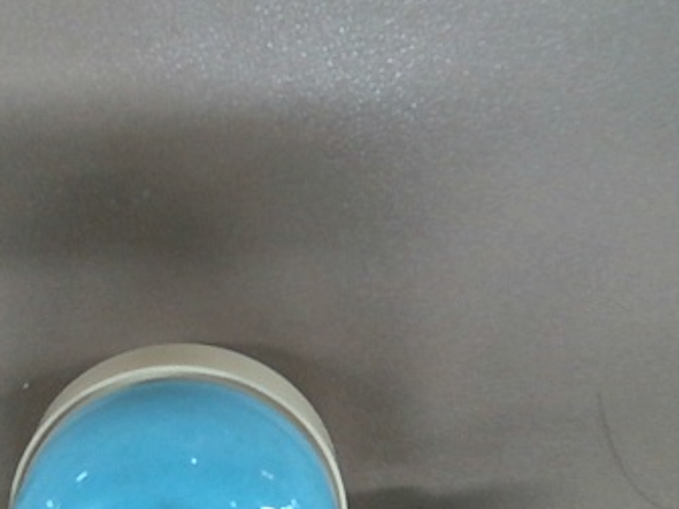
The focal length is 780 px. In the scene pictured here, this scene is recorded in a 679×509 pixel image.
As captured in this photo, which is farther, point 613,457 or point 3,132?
point 613,457

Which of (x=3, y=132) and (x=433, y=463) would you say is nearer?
(x=3, y=132)

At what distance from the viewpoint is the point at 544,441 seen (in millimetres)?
163

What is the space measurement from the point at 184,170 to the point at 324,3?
0.04 meters

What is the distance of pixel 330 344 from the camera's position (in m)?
0.15

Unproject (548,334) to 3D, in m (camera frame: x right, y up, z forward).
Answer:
(0.040, -0.016, 0.159)

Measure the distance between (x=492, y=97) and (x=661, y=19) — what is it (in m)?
0.03

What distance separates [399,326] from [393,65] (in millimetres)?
50

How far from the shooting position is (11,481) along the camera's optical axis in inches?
5.89

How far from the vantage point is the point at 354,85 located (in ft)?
0.48

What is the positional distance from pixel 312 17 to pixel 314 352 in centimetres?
6.3

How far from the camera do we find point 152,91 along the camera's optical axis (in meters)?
0.14

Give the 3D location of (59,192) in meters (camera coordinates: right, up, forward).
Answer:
(-0.053, 0.012, 0.142)

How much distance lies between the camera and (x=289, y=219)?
14.9cm

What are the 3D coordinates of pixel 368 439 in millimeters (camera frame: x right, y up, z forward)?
(5, -37, 158)

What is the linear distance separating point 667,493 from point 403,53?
10.5 cm

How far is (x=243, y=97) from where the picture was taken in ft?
0.47

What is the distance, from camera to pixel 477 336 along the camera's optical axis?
0.16 metres

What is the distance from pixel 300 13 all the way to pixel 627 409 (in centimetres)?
10.1

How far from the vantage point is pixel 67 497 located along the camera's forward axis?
0.12 metres
